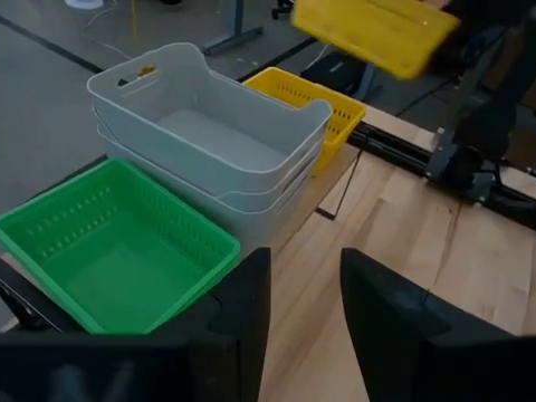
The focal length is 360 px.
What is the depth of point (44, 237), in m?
0.300
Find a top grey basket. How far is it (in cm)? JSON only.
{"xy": [212, 130], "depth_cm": 41.3}
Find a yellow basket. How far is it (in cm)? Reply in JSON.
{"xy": [277, 83], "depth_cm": 52.6}
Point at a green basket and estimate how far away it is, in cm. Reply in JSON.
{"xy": [125, 255], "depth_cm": 33.0}
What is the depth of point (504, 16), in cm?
34.3
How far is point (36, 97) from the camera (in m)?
2.188
